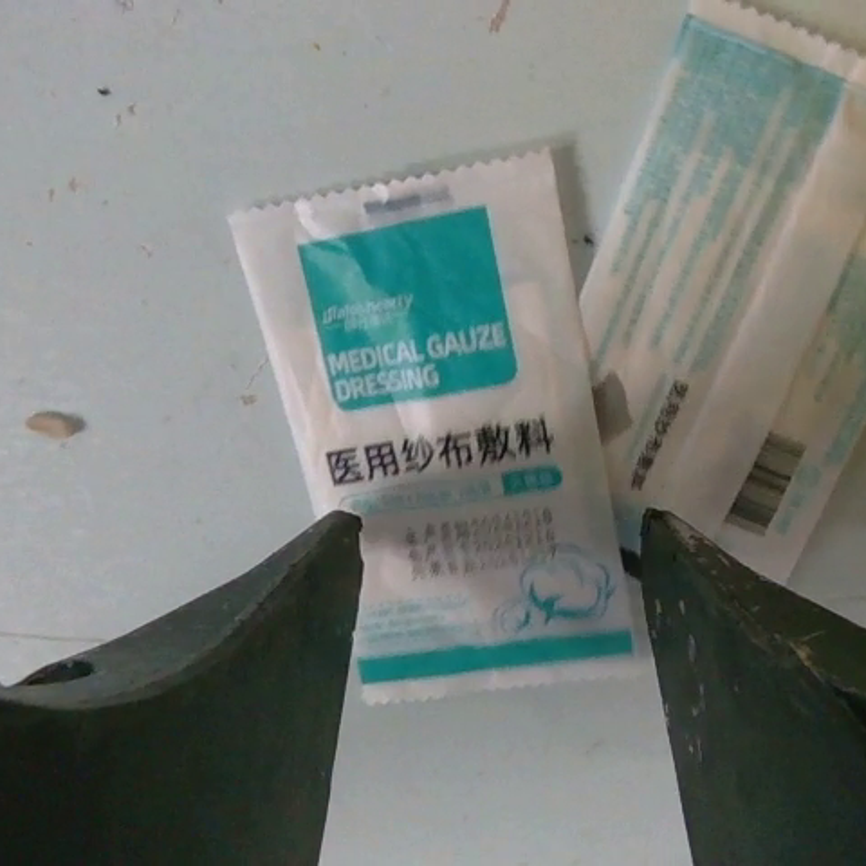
Please say distance from gripper finger tip until the gauze sachet at x=406, y=271. Give it in mm. Format: JSON
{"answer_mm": 51}
